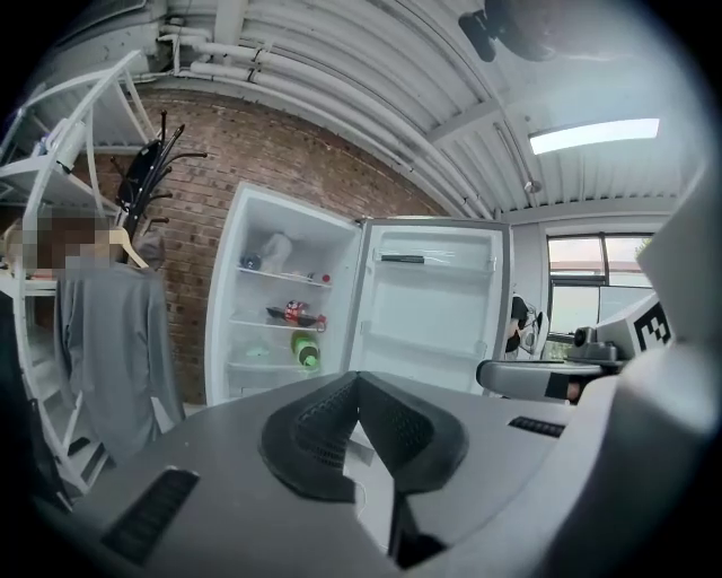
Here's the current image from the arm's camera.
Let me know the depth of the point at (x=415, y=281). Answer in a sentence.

I'd estimate 51.2 centimetres.

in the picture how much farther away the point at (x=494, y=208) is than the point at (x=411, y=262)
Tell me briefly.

Roughly 164.0 centimetres.

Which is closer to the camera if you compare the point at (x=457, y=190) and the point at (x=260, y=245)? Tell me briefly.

The point at (x=260, y=245).

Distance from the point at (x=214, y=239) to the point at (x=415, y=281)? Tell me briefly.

Straight line: 110.7 centimetres.

